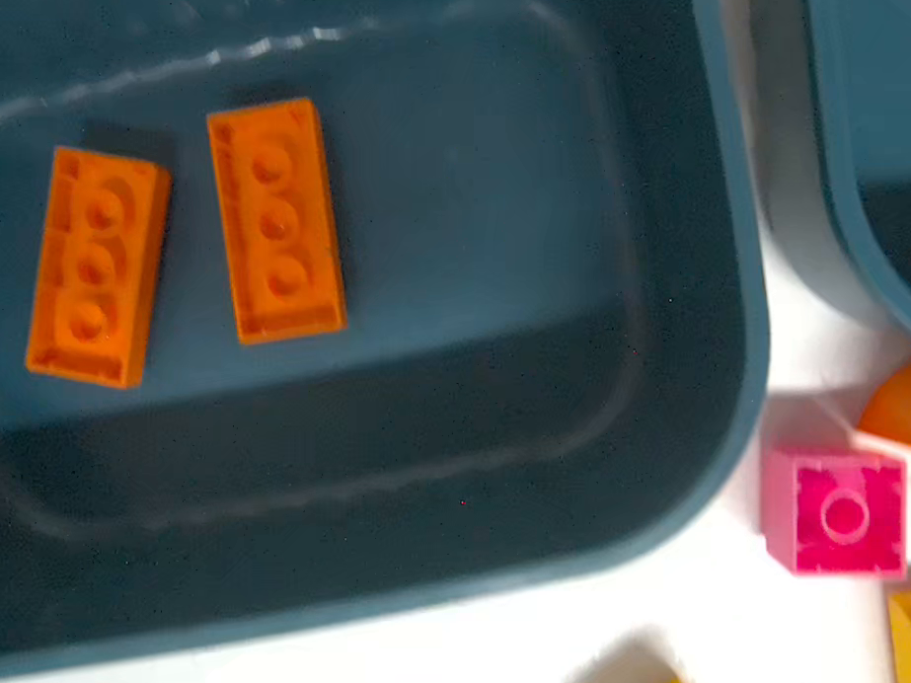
**If the photo were rotated 180 degrees, which side of the orange brick at column 266, row 144 would the pink brick at column 832, row 493 be on, right or left?**
Left

**If the arm picks up objects in order from the right of the image to the left, which does it grab first, the pink brick at column 832, row 493 or the orange brick at column 266, row 144?**
The pink brick

